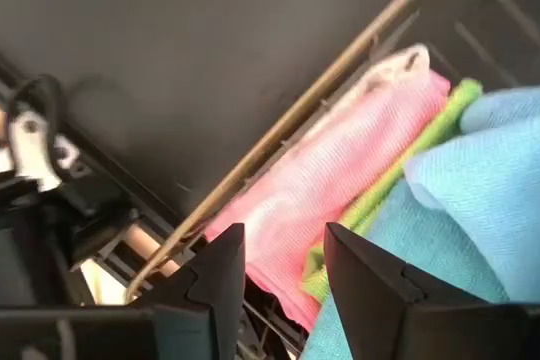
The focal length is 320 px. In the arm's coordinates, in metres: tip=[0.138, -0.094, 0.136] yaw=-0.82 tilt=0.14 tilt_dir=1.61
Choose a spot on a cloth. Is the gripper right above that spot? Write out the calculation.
Cloth: at (495, 176)
Where the gripper would land: (289, 181)
Offset right in the picture ~ 0.089 m
Offset up in the picture ~ 0.013 m
Picture right, in the arm's axes = (cos(yaw), sin(yaw)) = (cos(-0.82), sin(-0.82)) = (0.682, -0.731)
Picture up, in the arm's axes = (-sin(yaw), cos(yaw)) = (0.731, 0.682)
Move = offset right * picture right + offset up * picture up = 0.089 * (0.682, -0.731) + 0.013 * (0.731, 0.682) = (0.070, -0.056) m
Target = tip + move = (0.138, -0.094) + (0.070, -0.056) = (0.208, -0.150) m
Distance to move = sqrt(0.070**2 + (-0.056)**2) = 0.090 m
Lined up (within 0.02 m)? 0.090 >= 0.02, so no
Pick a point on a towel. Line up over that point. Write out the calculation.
Towel: at (415, 231)
Where the gripper would land: (289, 181)
Offset right in the picture ~ 0.069 m
Offset up in the picture ~ -0.024 m
Picture right, in the arm's axes = (cos(yaw), sin(yaw)) = (cos(-0.82), sin(-0.82)) = (0.682, -0.731)
Picture up, in the arm's axes = (-sin(yaw), cos(yaw)) = (0.731, 0.682)
Move = offset right * picture right + offset up * picture up = 0.069 * (0.682, -0.731) + (-0.024) * (0.731, 0.682) = (0.030, -0.067) m
Target = tip + move = (0.138, -0.094) + (0.030, -0.067) = (0.168, -0.161) m
Distance to move = sqrt(0.030**2 + (-0.067)**2) = 0.073 m
Already lined up (within 0.02 m)? 0.073 >= 0.02, so no
